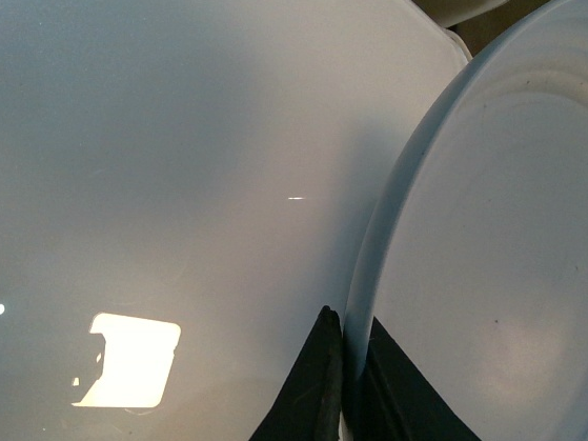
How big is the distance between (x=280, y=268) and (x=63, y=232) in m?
0.187

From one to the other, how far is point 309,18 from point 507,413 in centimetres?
40.3

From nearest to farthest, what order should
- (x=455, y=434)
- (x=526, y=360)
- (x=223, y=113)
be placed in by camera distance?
(x=455, y=434) → (x=526, y=360) → (x=223, y=113)

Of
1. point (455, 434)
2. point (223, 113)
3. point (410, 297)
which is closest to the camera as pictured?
point (455, 434)

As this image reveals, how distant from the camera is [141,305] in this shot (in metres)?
0.331

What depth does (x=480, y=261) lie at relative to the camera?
0.427ft

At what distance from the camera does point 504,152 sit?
133mm

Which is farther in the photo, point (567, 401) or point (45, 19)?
point (45, 19)

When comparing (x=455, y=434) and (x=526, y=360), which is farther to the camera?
(x=526, y=360)

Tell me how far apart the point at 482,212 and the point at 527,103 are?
0.131ft

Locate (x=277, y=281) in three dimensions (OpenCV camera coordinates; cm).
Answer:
(-1.6, 5.9, 40.2)

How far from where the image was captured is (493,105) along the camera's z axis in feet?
0.417

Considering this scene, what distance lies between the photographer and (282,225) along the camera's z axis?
408mm

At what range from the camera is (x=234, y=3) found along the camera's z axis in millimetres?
385

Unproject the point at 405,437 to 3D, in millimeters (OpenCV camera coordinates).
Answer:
(17, 33, 62)

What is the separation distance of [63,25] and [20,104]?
2.63 inches

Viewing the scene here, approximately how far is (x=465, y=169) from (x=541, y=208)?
4.1 centimetres

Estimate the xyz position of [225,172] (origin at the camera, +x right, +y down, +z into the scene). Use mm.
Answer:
(-60, -43, 376)

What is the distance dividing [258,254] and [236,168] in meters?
0.081

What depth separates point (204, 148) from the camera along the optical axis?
36.5 cm

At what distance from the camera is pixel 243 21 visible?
390 mm

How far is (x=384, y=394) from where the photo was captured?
71 mm

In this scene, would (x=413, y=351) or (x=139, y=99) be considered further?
(x=139, y=99)
